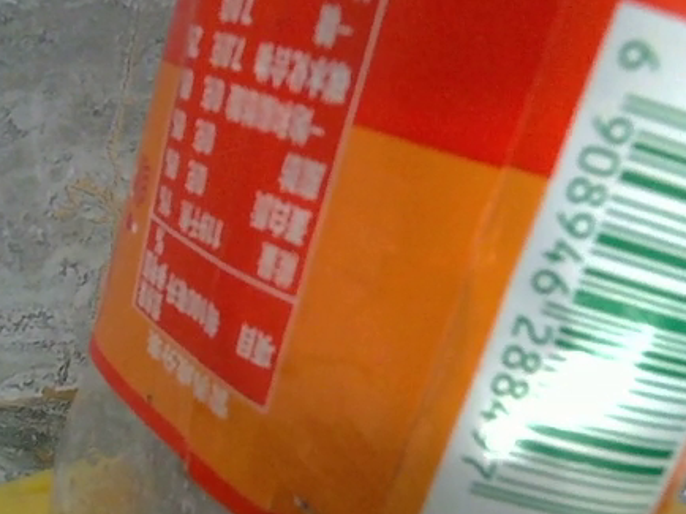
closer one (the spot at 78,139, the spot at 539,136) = spot at 539,136
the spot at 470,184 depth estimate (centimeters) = 4.1
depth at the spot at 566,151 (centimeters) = 4.0
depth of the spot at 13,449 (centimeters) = 9.3
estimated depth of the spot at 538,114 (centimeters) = 4.0
